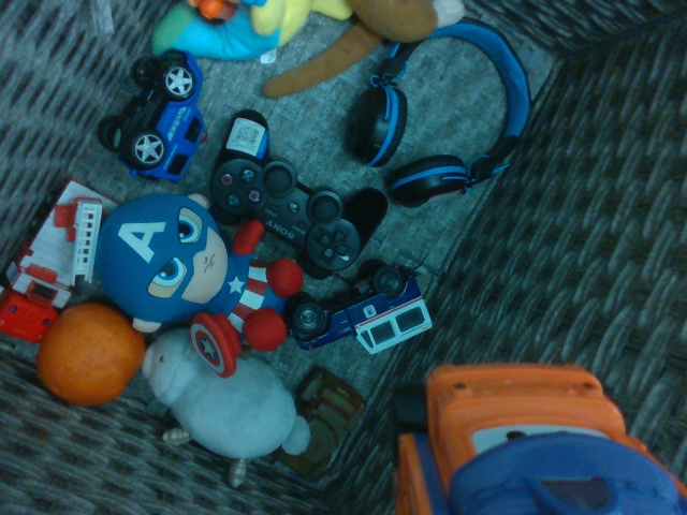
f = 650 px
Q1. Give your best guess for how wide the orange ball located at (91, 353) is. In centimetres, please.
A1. About 7 cm.

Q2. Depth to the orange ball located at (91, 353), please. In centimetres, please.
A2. About 45 cm.

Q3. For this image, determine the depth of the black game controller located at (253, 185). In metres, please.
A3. About 0.49 m.

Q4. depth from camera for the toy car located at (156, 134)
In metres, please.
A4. About 0.45 m.

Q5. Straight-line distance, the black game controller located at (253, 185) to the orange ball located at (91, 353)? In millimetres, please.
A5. About 165 mm.

